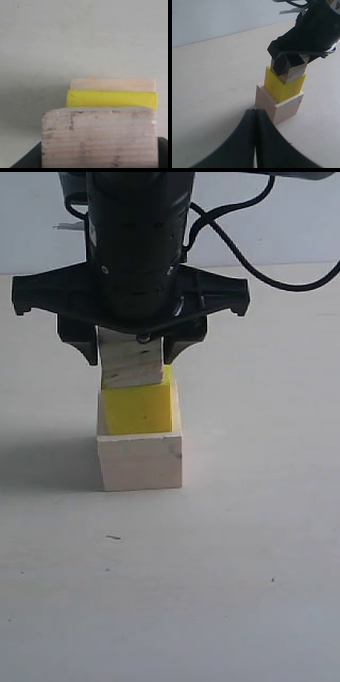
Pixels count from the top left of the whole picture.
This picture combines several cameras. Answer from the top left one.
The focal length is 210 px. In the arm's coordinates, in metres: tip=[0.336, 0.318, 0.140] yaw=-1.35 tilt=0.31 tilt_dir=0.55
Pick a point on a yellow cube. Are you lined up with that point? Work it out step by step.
Yellow cube: pixel (111, 98)
Going straight down, the gripper lands at: (103, 154)
Offset right in the picture ≈ 0.003 m
Offset up in the picture ≈ 0.030 m
Picture right, in the arm's axes = (cos(yaw), sin(yaw)) = (cos(-1.35), sin(-1.35)) = (0.219, -0.976)
Picture up, in the arm's axes = (-sin(yaw), cos(yaw)) = (0.976, 0.219)
Move = offset right × picture right + offset up × picture up = 0.003 × (0.219, -0.976) + 0.030 × (0.976, 0.219) = (0.030, 0.004) m
Goal = tip + move = (0.336, 0.318) + (0.030, 0.004) = (0.366, 0.322) m
Length of the move = √(0.030² + 0.004²) = 0.030 m
Lined up (within 0.02 m)? 0.030 ≥ 0.02, so no
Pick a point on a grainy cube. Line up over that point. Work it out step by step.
Grainy cube: pixel (99, 155)
Going straight down, the gripper lands at: (103, 154)
Offset right in the picture ≈ 0.000 m
Offset up in the picture ≈ 0.009 m
Picture right, in the arm's axes = (cos(yaw), sin(yaw)) = (cos(-1.35), sin(-1.35)) = (0.219, -0.976)
Picture up, in the arm's axes = (-sin(yaw), cos(yaw)) = (0.976, 0.219)
Move = offset right × picture right + offset up × picture up = 0.000 × (0.219, -0.976) + 0.009 × (0.976, 0.219) = (0.009, 0.002) m
Goal = tip + move = (0.336, 0.318) + (0.009, 0.002) = (0.345, 0.320) m
Length of the move = √(0.009² + 0.002²) = 0.009 m
Lined up already (within 0.02 m)? 0.009 < 0.02, so yes
